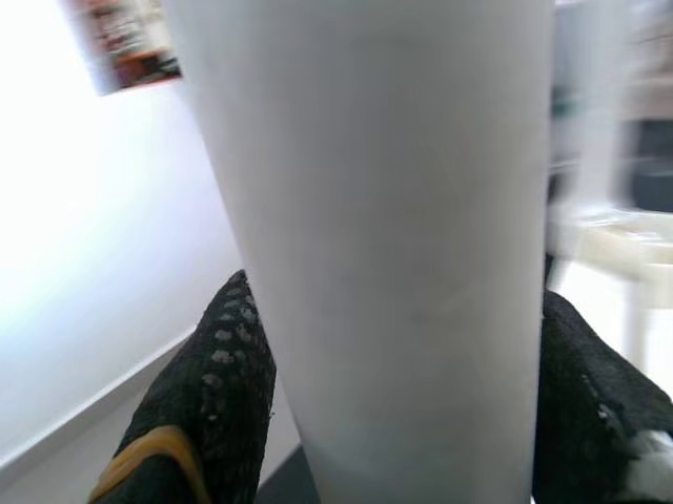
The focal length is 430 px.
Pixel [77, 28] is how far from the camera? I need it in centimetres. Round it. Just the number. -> 90
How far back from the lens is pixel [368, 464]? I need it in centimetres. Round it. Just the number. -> 6
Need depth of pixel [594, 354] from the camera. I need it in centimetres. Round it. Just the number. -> 6
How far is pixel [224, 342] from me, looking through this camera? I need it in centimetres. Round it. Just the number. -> 7
